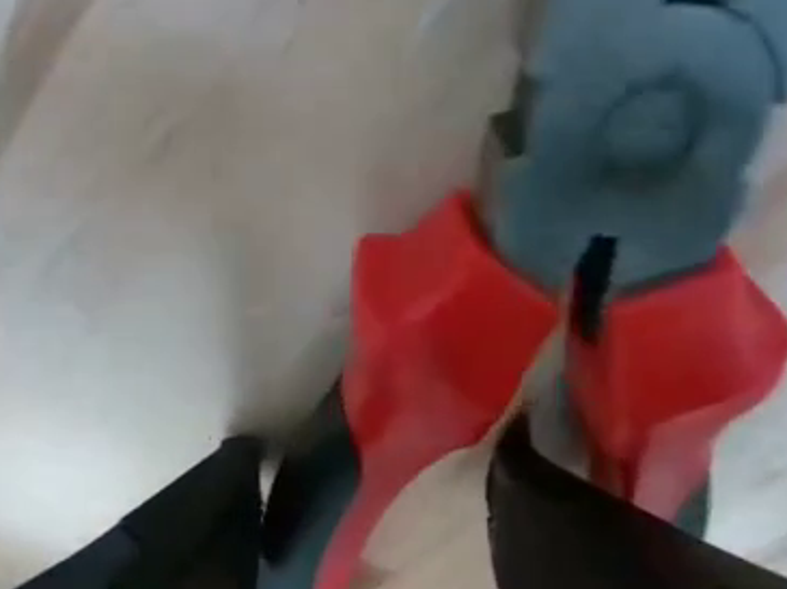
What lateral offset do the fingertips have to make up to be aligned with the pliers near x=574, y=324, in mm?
Right by 17 mm

